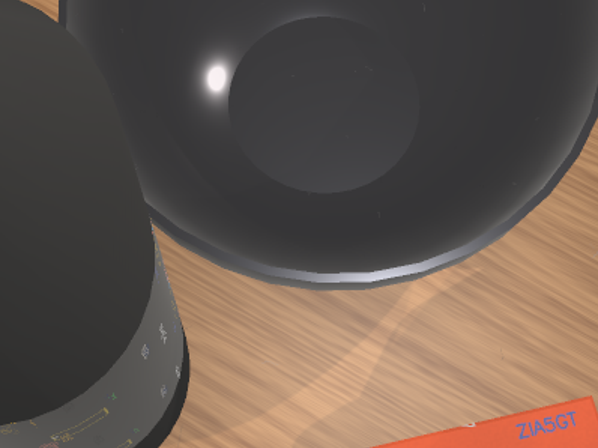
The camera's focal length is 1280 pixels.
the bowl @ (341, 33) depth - 53 centimetres.
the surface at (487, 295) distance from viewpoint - 50 centimetres.
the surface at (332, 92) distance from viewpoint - 52 centimetres.
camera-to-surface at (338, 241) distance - 49 centimetres.
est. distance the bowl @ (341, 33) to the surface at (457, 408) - 16 centimetres.
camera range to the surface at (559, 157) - 45 centimetres.
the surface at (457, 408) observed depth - 49 centimetres.
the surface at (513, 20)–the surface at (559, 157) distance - 8 centimetres.
